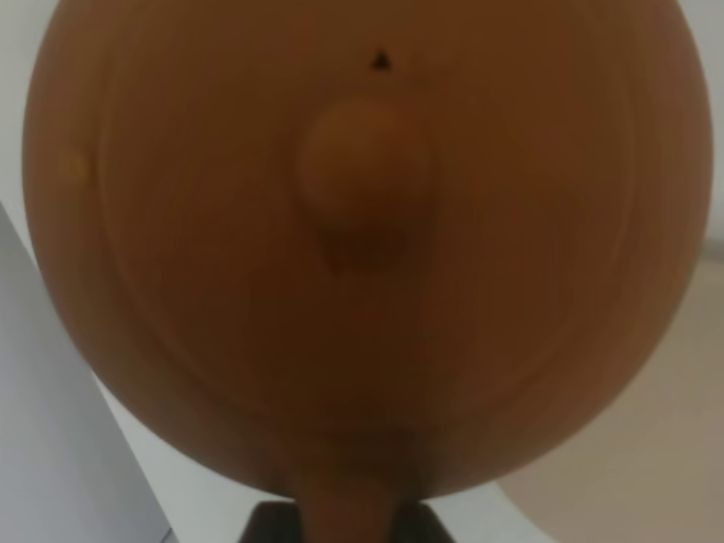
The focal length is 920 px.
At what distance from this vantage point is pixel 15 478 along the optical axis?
0.283 metres

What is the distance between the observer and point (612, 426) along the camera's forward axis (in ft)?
0.822

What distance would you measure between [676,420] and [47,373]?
189 mm

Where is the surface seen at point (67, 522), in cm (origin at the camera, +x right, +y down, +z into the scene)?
(-9.5, 8.1, 29.6)

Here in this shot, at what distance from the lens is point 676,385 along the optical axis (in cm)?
23.8

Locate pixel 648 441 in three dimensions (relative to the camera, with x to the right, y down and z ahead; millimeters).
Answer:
(75, 45, 249)

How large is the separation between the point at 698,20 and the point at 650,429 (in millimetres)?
103

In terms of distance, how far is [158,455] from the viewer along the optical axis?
1.005 ft

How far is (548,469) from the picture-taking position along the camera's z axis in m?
0.265

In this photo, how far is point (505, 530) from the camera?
0.963ft

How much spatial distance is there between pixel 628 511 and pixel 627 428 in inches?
1.14

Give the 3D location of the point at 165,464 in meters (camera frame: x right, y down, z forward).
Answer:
(-0.066, 0.065, 0.308)

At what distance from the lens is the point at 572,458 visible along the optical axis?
0.853ft

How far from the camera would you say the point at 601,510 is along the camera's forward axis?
0.265 meters

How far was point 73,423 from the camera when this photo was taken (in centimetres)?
30.1
